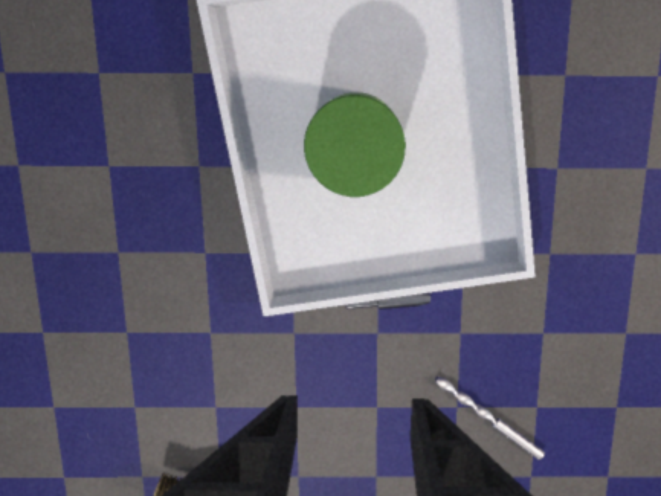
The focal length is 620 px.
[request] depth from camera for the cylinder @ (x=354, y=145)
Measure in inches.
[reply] 10.8
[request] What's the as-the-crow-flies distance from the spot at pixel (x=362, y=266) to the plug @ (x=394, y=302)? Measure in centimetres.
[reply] 2.7
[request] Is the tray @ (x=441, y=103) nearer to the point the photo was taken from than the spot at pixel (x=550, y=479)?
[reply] Yes.
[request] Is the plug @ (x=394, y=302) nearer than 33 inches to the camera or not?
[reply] Yes.
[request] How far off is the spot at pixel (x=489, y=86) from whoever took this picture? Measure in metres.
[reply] 0.305
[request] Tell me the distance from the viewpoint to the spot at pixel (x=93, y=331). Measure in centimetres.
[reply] 35.8
